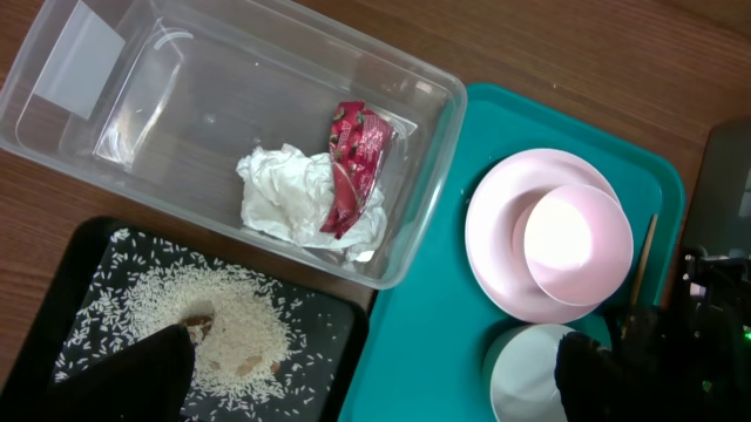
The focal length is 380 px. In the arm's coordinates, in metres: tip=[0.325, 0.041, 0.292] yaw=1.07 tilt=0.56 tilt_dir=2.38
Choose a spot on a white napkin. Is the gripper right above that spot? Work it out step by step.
White napkin: at (288, 197)
Going straight down, the gripper lands at: (331, 274)
Gap right in the picture ≈ -0.039 m
Gap up in the picture ≈ 0.067 m
Picture right, in the arm's axes = (cos(yaw), sin(yaw)) = (cos(1.07), sin(1.07)) = (0.480, 0.877)
Picture up, in the arm's axes = (-sin(yaw), cos(yaw)) = (-0.877, 0.480)
Move = gap right × picture right + gap up × picture up = -0.039 × (0.480, 0.877) + 0.067 × (-0.877, 0.480) = (-0.077, -0.002) m
Target = tip + move = (0.325, 0.041) + (-0.077, -0.002) = (0.248, 0.039) m
Distance to move = √((-0.077)² + (-0.002)²) = 0.077 m
Lined up (within 0.02 m)? 0.077 ≥ 0.02, so no
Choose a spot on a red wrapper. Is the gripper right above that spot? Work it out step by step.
Red wrapper: at (360, 130)
Going straight down, the gripper lands at: (331, 274)
Gap right in the picture ≈ 0.026 m
Gap up in the picture ≈ 0.133 m
Picture right, in the arm's axes = (cos(yaw), sin(yaw)) = (cos(1.07), sin(1.07)) = (0.480, 0.877)
Picture up, in the arm's axes = (-sin(yaw), cos(yaw)) = (-0.877, 0.480)
Move = gap right × picture right + gap up × picture up = 0.026 × (0.480, 0.877) + 0.133 × (-0.877, 0.480) = (-0.104, 0.087) m
Target = tip + move = (0.325, 0.041) + (-0.104, 0.087) = (0.221, 0.128) m
Distance to move = √((-0.104)² + 0.087²) = 0.136 m
Lined up (within 0.02 m)? 0.136 ≥ 0.02, so no
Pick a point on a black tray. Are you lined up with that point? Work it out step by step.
Black tray: at (89, 251)
Going straight down, the gripper lands at: (331, 274)
Gap right in the picture ≈ -0.223 m
Gap up in the picture ≈ 0.016 m
Picture right, in the arm's axes = (cos(yaw), sin(yaw)) = (cos(1.07), sin(1.07)) = (0.480, 0.877)
Picture up, in the arm's axes = (-sin(yaw), cos(yaw)) = (-0.877, 0.480)
Move = gap right × picture right + gap up × picture up = -0.223 × (0.480, 0.877) + 0.016 × (-0.877, 0.480) = (-0.121, -0.188) m
Target = tip + move = (0.325, 0.041) + (-0.121, -0.188) = (0.204, -0.147) m
Distance to move = √((-0.121)² + (-0.188)²) = 0.224 m
Lined up (within 0.02 m)? 0.224 ≥ 0.02, so no
